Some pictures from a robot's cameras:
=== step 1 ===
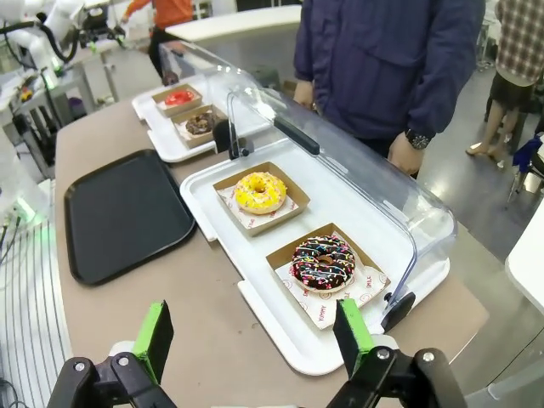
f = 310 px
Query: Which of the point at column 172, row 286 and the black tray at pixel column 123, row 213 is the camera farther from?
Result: black tray at pixel column 123, row 213
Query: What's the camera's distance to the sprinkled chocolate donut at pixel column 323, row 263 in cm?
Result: 44.9
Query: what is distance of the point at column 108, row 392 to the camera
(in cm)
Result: 8.1
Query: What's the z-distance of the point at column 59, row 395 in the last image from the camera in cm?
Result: 6.5
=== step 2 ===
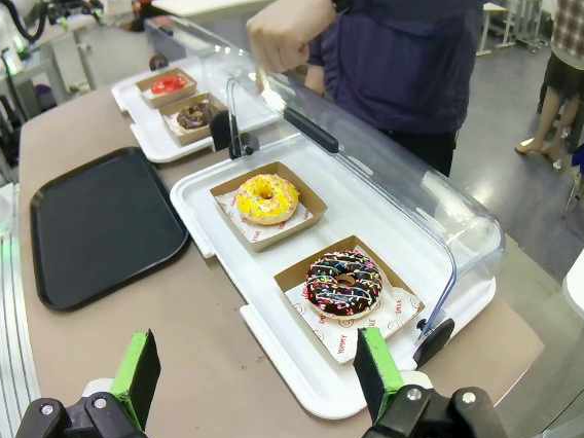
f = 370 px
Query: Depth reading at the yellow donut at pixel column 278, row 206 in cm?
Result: 53.0
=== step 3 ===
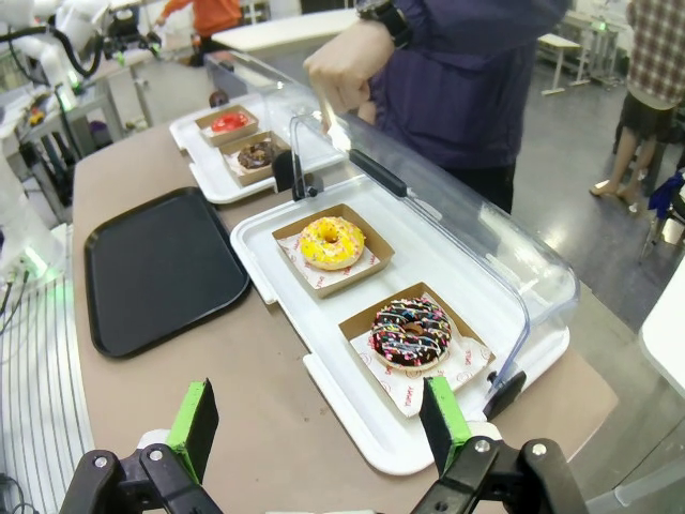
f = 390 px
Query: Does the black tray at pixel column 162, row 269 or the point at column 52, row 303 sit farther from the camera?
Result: point at column 52, row 303
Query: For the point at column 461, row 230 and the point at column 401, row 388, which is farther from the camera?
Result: point at column 401, row 388
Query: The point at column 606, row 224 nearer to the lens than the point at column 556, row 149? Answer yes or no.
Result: yes
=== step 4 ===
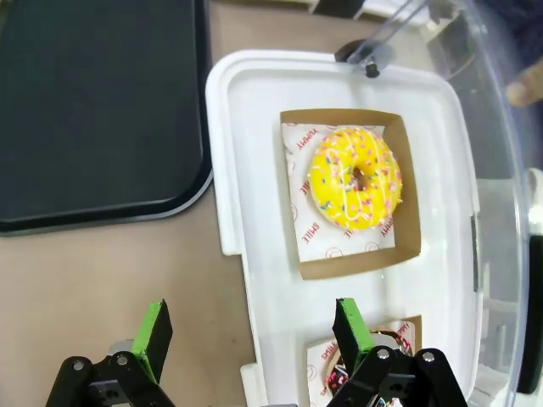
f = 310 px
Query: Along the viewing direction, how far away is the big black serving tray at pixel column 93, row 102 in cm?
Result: 22.6
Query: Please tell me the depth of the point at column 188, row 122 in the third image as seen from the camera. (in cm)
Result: 93.0
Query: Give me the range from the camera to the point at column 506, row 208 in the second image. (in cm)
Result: 158.9
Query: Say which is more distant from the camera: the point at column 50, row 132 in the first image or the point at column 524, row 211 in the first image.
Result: point at column 50, row 132 in the first image
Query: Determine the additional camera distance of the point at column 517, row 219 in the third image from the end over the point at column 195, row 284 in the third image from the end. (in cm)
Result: 102.4
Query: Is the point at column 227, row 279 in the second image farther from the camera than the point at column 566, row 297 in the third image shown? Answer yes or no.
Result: yes
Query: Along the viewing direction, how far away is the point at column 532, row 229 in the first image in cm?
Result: 46.0
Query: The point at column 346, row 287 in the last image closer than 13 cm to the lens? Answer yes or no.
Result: no
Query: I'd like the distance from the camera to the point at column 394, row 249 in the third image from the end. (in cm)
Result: 49.4
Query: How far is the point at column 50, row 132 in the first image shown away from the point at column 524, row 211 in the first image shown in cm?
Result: 314.4
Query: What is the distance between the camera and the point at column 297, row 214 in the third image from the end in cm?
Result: 55.9
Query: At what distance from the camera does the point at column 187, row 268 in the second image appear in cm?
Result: 52.5
